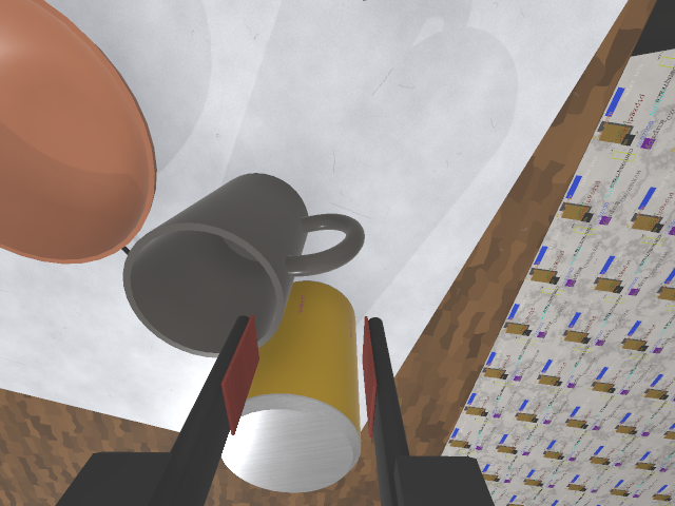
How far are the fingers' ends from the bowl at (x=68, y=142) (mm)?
204 mm, roughly.
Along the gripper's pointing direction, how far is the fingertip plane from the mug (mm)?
Looks like 80 mm.
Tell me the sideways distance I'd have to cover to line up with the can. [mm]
Around 6 mm left.
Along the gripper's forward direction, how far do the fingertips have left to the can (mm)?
Roughly 9 mm.
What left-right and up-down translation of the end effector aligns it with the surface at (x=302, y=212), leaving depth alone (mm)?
Shift 13 mm left and 18 mm up.
